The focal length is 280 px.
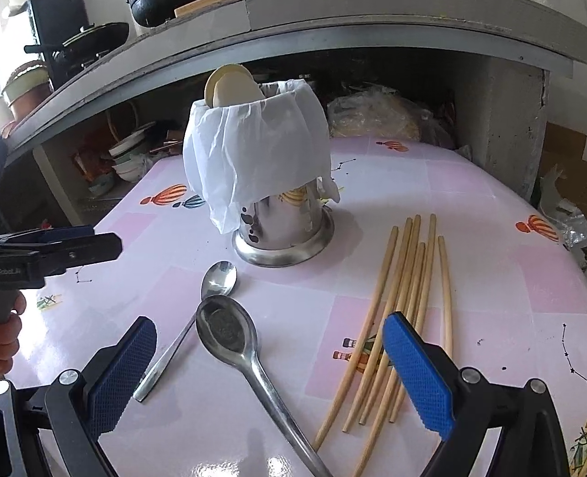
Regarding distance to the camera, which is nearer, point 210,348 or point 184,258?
point 210,348

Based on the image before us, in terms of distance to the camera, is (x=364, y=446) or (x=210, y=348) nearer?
(x=364, y=446)

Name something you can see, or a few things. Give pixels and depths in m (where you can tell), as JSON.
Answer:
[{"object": "larger steel ladle-spoon", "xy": [253, 364], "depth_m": 0.206}, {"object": "concrete shelf", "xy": [317, 25], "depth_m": 0.316}, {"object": "cardboard box", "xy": [582, 185]}, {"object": "small steel spoon", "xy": [219, 279], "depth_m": 0.277}]

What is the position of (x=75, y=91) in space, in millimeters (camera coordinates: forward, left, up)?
(458, 520, 366)

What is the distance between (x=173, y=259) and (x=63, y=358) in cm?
18.6

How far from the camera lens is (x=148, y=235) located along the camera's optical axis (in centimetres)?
37.7

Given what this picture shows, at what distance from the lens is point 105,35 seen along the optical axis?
57.7 centimetres

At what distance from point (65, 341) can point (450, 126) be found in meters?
0.85

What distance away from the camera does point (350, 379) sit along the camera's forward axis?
185 mm

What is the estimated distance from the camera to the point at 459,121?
55.1cm

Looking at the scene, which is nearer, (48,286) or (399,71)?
(48,286)

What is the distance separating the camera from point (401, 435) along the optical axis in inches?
5.72

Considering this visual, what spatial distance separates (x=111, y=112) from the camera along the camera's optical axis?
0.96 m

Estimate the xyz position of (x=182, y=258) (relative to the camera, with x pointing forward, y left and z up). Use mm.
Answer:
(324, 135, -24)

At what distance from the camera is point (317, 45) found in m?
0.37

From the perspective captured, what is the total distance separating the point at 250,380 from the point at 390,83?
35.12 inches

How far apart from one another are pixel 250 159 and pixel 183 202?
0.27 meters

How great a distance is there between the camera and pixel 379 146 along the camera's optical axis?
0.48 metres
